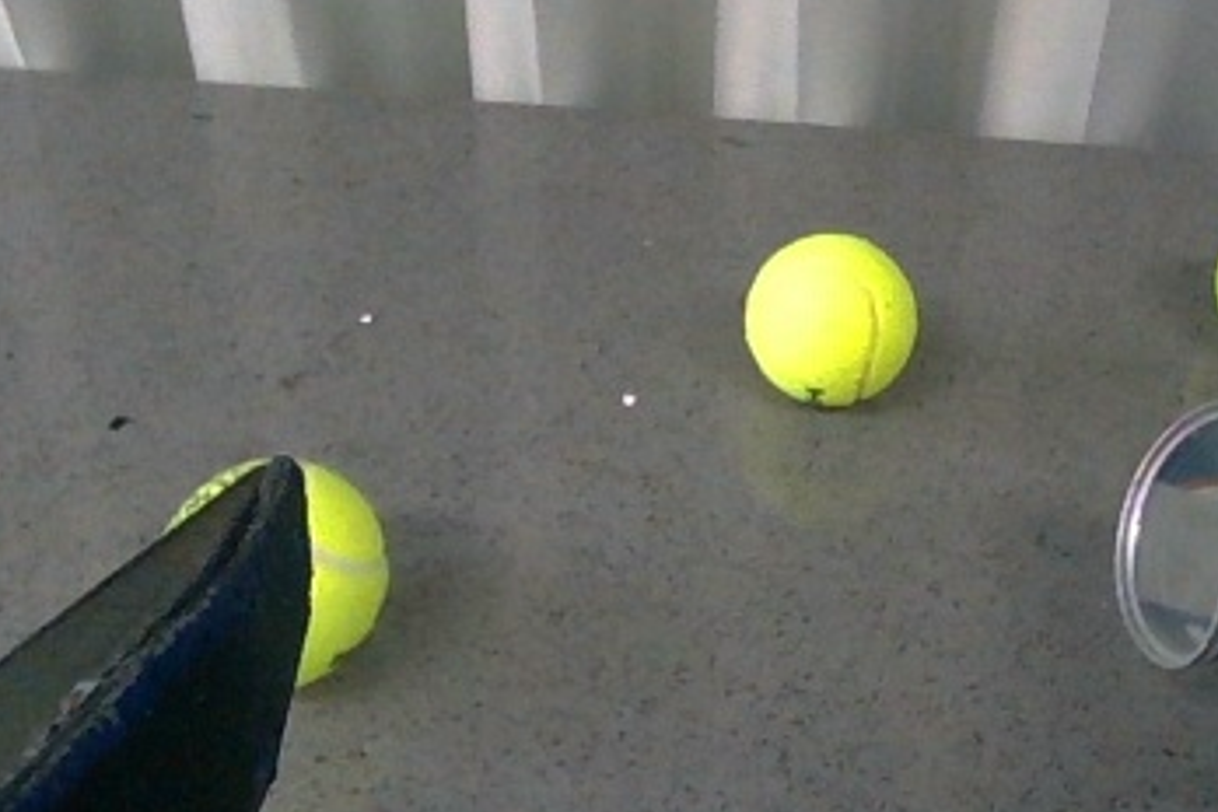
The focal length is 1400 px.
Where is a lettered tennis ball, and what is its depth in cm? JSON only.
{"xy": [831, 320], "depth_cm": 52.8}
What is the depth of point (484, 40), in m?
0.76
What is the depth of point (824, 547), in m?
0.49
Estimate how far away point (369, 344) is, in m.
0.58
